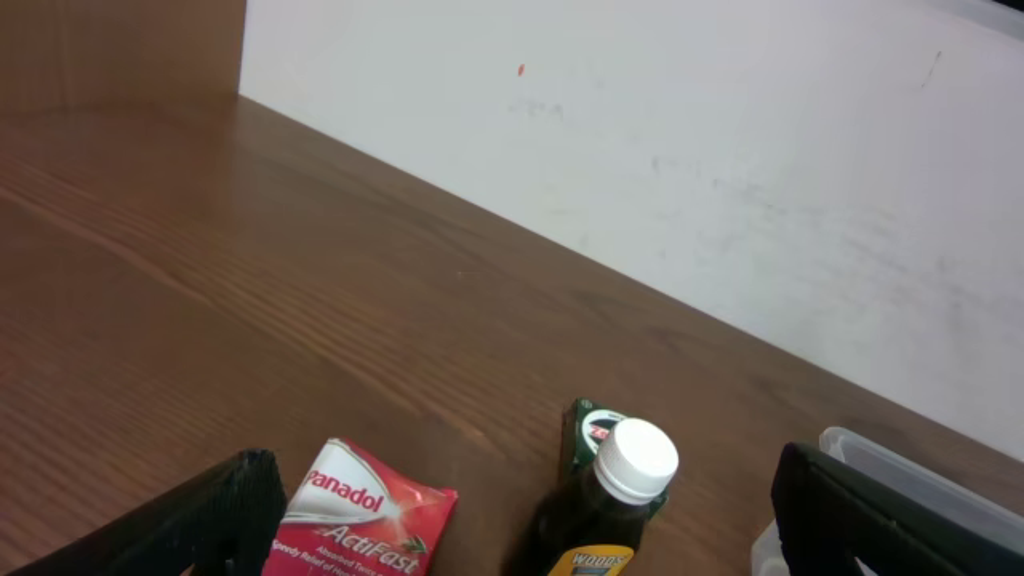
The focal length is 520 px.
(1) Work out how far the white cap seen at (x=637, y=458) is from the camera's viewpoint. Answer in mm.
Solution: 204
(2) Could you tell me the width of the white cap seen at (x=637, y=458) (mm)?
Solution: 29
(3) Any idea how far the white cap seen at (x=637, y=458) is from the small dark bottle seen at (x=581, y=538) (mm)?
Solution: 45
